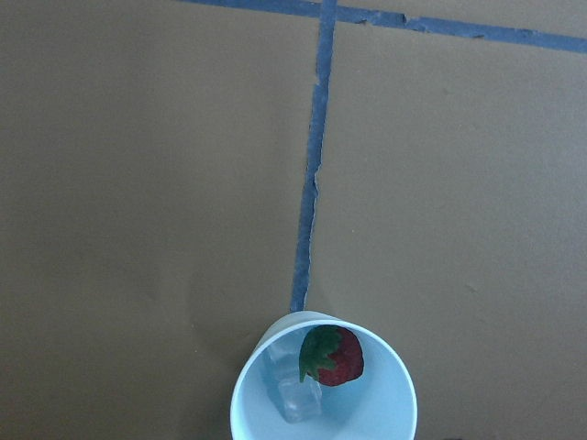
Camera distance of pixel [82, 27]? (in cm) about 25.4 centimetres
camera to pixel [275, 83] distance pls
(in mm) about 260 millimetres
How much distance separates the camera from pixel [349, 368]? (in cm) about 22.3 centimetres
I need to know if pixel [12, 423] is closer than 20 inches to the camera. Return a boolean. true
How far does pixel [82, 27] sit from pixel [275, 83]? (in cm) about 12.0 centimetres
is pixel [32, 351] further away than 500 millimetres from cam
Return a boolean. false
